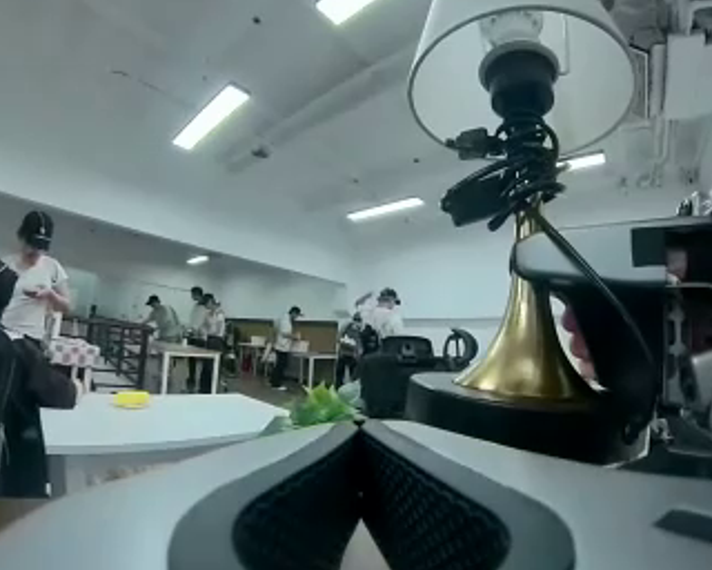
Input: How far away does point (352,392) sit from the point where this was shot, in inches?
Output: 29.9 in
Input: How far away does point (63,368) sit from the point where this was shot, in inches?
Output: 86.6 in
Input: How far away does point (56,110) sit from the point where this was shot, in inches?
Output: 102.4 in
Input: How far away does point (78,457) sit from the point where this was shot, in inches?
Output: 24.0 in
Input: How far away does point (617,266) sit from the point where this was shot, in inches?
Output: 5.1 in
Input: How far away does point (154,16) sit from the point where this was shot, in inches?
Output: 82.5 in
